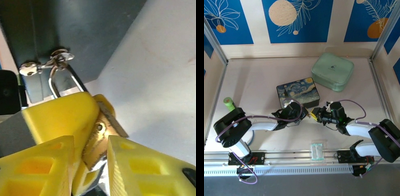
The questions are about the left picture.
What's the sideways correction so the jaws line up with the small brass padlock near (105, 131), in millimetres? A rough figure will do. Digits only. Count right as positive. 8
Is the latch near (47, 63) located on the left relative to the gripper in this image? Yes.
Give the along-axis distance from the fingertip plane to the small brass padlock near (105, 131). Give it in millimetres. A rough figure will do. Digits only. 12
From the camera, how far is the latch near (47, 63), in millimetres? A rough figure will do. Digits only. 147
